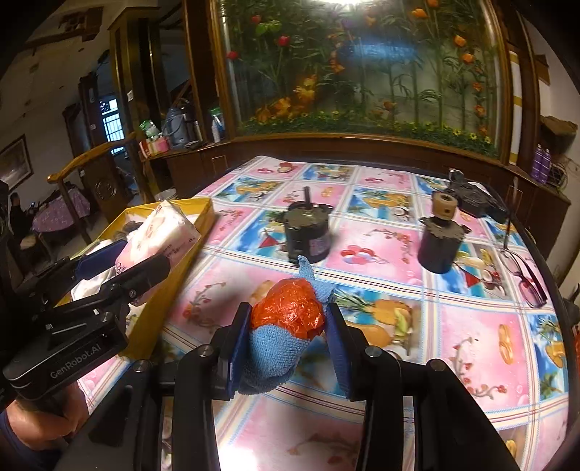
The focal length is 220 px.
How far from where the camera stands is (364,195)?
0.43 meters

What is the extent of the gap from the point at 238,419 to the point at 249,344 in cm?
11.4

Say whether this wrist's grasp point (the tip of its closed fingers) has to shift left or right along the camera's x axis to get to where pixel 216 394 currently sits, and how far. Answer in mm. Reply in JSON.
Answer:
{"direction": "left", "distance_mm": 24}

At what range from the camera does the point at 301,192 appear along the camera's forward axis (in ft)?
1.57

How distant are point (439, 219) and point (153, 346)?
15.14 inches

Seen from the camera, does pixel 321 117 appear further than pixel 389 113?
Yes

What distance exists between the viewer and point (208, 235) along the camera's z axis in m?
0.38

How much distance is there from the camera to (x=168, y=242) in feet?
0.46

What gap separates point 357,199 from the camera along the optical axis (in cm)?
42.2

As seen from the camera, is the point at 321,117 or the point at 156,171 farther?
the point at 156,171

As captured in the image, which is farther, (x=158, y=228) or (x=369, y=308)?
(x=369, y=308)

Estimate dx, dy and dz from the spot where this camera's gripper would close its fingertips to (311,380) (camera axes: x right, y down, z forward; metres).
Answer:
(0.021, 0.078, 0.042)

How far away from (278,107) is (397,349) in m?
1.46

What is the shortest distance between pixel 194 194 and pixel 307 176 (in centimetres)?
30.1

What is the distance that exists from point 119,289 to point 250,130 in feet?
5.10

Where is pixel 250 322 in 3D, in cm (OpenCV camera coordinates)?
(-1.8, 3.5, 10.4)

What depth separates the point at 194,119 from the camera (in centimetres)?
146.6

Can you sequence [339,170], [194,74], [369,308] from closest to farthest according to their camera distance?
[369,308] → [339,170] → [194,74]

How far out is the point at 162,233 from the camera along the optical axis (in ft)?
0.46

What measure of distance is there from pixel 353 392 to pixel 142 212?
0.51 meters

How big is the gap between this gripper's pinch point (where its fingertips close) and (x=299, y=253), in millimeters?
154

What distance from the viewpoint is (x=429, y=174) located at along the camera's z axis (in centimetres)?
52.5

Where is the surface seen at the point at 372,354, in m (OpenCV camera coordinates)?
(0.031, 0.037, 0.069)

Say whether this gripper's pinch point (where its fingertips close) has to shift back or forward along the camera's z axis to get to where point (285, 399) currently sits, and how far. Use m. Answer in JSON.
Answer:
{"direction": "forward", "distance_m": 0.030}

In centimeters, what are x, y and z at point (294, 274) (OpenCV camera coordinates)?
(1.1, 3.0, 27.9)

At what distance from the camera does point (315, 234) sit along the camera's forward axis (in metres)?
0.26

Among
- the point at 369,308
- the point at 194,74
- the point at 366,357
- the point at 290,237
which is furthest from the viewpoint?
the point at 194,74
